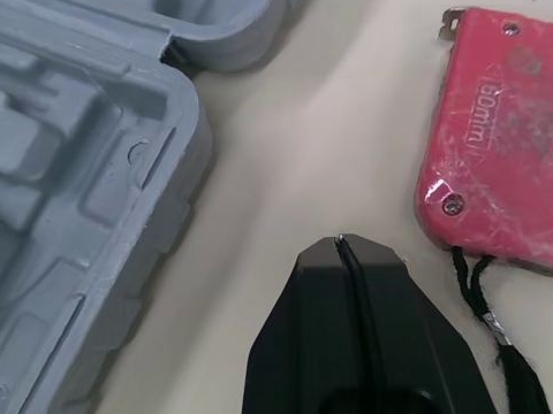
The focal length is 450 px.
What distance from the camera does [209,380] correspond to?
103mm

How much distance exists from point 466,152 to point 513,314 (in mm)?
37

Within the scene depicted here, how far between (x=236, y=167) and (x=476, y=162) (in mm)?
59

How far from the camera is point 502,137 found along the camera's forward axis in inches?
3.85

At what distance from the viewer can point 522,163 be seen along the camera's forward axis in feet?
0.313

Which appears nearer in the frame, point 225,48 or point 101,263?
point 101,263

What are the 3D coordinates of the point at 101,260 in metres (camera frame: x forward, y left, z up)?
(0.096, 0.036, -0.011)

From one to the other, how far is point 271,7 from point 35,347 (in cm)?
10.2

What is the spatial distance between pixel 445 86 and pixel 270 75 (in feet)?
0.161

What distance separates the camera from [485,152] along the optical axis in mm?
98

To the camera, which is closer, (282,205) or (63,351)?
(63,351)

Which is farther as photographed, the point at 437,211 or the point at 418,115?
the point at 418,115

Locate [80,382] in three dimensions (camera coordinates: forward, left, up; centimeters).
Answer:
(9.7, 4.2, -3.7)

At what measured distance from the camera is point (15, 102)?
121mm

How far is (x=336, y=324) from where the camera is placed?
6.4 cm

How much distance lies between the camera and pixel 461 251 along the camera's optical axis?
0.326 ft

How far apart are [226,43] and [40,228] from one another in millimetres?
67

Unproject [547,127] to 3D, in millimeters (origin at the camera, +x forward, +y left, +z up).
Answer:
(96, -59, 18)

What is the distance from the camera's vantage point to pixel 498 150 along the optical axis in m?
0.097

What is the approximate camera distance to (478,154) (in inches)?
3.85

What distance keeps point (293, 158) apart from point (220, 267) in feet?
0.112
